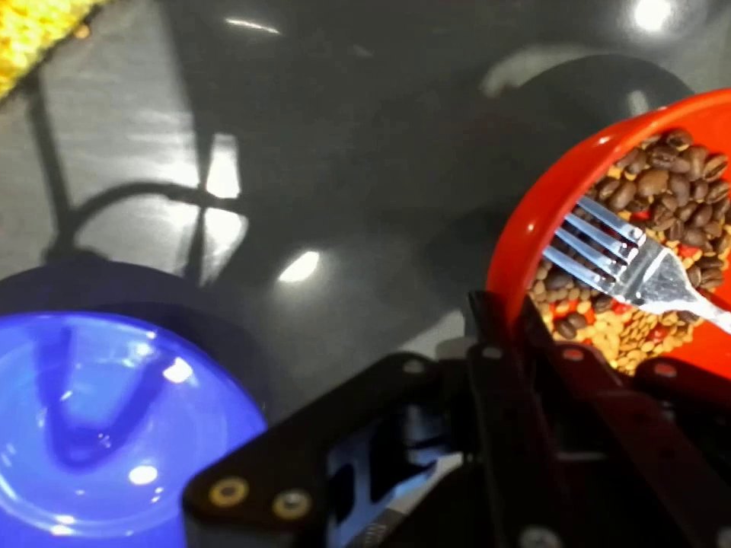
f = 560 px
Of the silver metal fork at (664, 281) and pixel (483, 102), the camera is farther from pixel (483, 102).
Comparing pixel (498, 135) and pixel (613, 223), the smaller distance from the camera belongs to pixel (613, 223).
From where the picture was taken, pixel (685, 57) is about 9.3 in away.
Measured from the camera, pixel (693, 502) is 2.9 in away.
